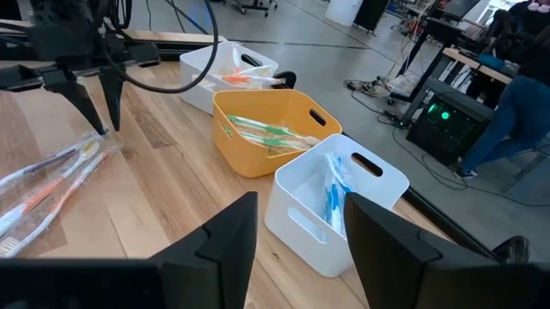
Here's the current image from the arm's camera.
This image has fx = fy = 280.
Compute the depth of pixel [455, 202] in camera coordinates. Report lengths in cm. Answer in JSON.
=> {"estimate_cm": 224.1}
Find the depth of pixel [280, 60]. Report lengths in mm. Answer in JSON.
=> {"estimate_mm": 3578}
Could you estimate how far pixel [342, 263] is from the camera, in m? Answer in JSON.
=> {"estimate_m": 0.318}
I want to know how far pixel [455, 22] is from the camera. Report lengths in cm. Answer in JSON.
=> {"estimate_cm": 306.5}
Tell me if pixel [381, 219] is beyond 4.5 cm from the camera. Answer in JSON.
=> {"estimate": true}
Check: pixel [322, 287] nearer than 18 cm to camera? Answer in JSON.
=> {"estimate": false}
